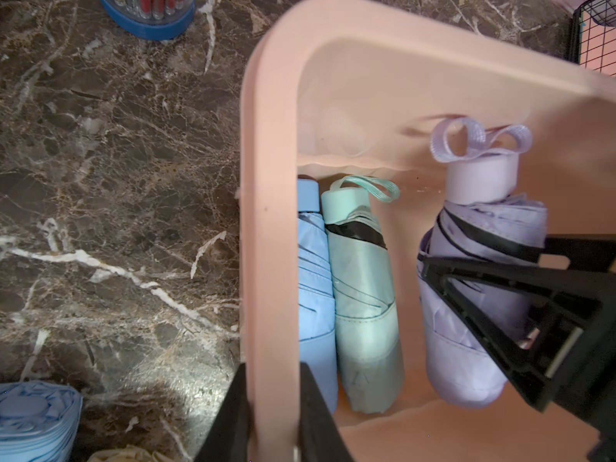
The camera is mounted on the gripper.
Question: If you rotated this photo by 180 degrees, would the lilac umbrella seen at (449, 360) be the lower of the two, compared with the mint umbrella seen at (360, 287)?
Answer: no

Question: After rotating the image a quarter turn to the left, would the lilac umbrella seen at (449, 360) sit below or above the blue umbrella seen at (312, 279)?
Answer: above

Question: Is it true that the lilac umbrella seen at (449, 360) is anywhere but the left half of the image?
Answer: yes

